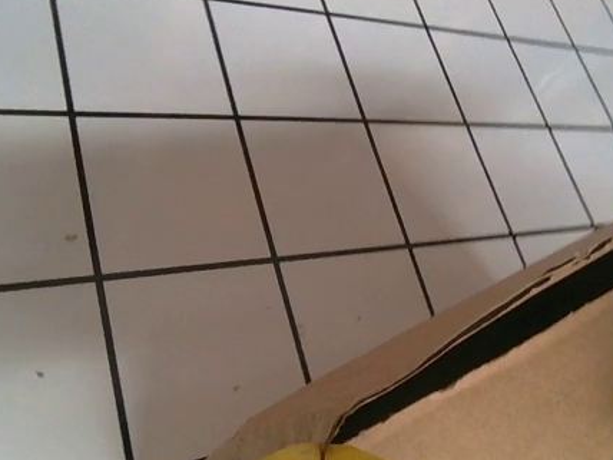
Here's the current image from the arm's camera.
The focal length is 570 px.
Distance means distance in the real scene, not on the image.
* **the spot at 231,126 distance from the spot at 470,230:** 186 millimeters
* **distance from camera to the spot at 403,403:** 142 millimeters
* **the spot at 575,410 camera distance:** 165 millimeters
* **measured distance the spot at 225,397 to the spot at 575,410:** 175 millimeters
* **the spot at 403,403 to the spot at 149,351 dist:** 174 millimeters
* **estimated depth of the spot at 149,351:** 280 millimeters
* **the spot at 470,230-the spot at 532,33 closer to camera:** the spot at 470,230
* **camera-to-spot at 231,126 distance:** 365 millimeters
